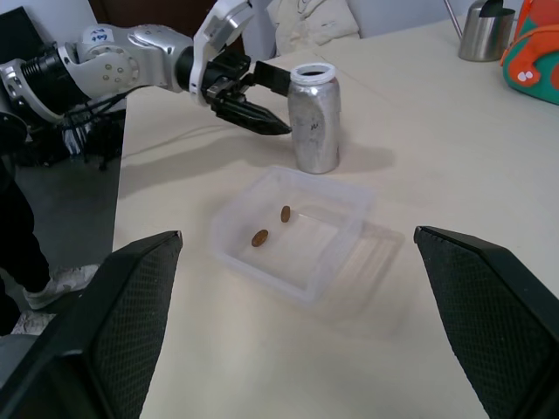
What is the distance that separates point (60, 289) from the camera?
1.25m

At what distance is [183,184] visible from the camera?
397mm

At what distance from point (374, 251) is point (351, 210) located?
55 millimetres

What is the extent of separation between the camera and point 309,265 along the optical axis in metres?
0.28

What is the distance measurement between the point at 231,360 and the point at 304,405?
0.181 feet

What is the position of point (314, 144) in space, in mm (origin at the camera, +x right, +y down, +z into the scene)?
(43, -71, 371)

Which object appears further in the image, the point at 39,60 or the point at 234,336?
the point at 39,60

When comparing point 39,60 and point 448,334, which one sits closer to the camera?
point 448,334

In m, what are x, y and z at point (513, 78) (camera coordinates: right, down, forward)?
(0.333, -0.185, 0.477)

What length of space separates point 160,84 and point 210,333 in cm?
27.1

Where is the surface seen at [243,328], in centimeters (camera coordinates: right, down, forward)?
(-2.3, 8.4, 24.6)

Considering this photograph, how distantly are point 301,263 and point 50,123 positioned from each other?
0.30 metres

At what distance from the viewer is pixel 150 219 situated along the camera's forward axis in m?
0.35

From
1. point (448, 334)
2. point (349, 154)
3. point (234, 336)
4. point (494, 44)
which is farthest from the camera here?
point (494, 44)

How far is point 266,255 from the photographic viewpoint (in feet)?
0.98

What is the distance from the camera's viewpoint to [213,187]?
38.4cm

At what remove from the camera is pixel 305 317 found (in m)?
0.25

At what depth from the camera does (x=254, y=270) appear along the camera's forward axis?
0.28 metres

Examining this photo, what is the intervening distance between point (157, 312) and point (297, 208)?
266 mm

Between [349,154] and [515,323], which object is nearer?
[515,323]

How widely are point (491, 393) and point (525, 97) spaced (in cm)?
54.7

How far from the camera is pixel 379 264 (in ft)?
0.92

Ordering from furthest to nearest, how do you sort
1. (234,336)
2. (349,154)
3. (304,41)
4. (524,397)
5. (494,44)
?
1. (304,41)
2. (494,44)
3. (349,154)
4. (234,336)
5. (524,397)
